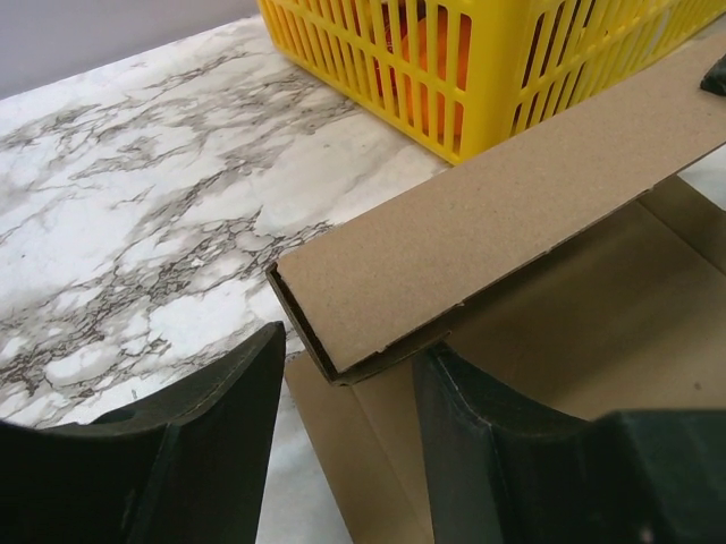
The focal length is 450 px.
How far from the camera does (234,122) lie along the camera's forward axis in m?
0.361

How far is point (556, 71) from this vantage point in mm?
244

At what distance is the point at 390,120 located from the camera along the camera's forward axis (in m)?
0.323

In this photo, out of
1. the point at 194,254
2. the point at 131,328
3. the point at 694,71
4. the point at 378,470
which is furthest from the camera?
the point at 194,254

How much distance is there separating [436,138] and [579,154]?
7.46 inches

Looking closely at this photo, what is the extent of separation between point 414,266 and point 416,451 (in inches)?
4.88

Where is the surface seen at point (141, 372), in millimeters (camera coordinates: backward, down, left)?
(-236, 51, 120)

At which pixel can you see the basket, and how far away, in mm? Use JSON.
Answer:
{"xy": [374, 57], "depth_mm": 286}

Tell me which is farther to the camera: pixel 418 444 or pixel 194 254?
pixel 194 254

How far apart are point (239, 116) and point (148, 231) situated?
5.14 inches

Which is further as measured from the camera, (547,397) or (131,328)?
(131,328)

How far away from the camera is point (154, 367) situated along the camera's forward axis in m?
0.237

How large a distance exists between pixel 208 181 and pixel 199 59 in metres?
0.185

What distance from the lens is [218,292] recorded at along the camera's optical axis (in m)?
0.263

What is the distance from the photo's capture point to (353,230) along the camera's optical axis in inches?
4.44

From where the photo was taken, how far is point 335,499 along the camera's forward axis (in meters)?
0.192

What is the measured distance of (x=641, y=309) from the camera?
229 mm

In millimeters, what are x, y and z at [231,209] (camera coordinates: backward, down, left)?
(-302, -47, 91)
